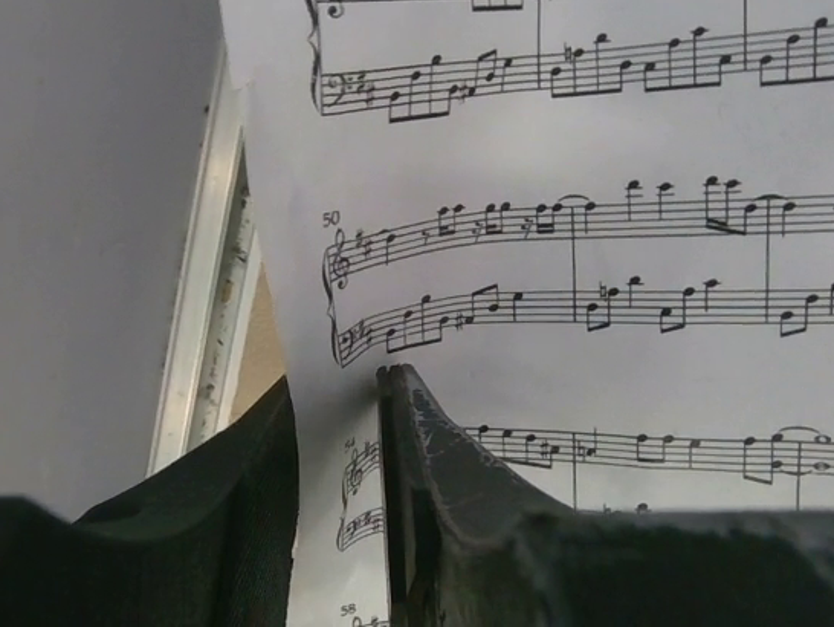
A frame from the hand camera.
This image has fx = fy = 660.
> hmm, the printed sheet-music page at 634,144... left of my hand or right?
right
